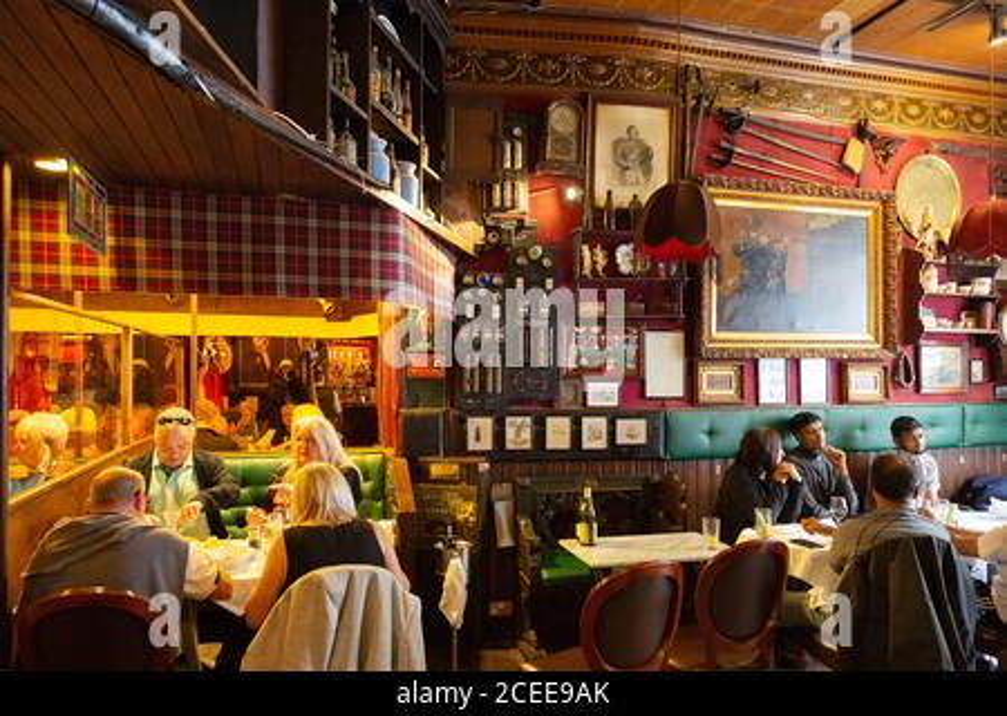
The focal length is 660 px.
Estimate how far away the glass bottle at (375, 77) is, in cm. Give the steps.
Opposite edges: (376, 45), (375, 102)
Actual size ≈ 34.8 cm
Apparent size = √((376 − 375)² + (102 − 45)²) = 57 px
Depth = focal length × actual size / apparent size = 660 × 34.8 / 57 = 402.9 cm
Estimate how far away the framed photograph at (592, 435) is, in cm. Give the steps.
Opposite edges: (595, 415), (595, 450)
Actual size ≈ 26.8 cm
Apparent size = 450 − 415 = 35 px
Depth = focal length × actual size / apparent size = 660 × 26.8 / 35 = 505.4 cm
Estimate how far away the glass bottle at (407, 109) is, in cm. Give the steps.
Opposite edges: (407, 79), (407, 130)
Actual size ≈ 35.6 cm
Apparent size = 130 − 79 = 51 px
Depth = focal length × actual size / apparent size = 660 × 35.6 / 51 = 460.7 cm
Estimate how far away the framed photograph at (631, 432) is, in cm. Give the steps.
Opposite edges: (614, 432), (647, 432)
Actual size ≈ 26.2 cm
Apparent size = 647 − 614 = 33 px
Depth = focal length × actual size / apparent size = 660 × 26.2 / 33 = 524.0 cm
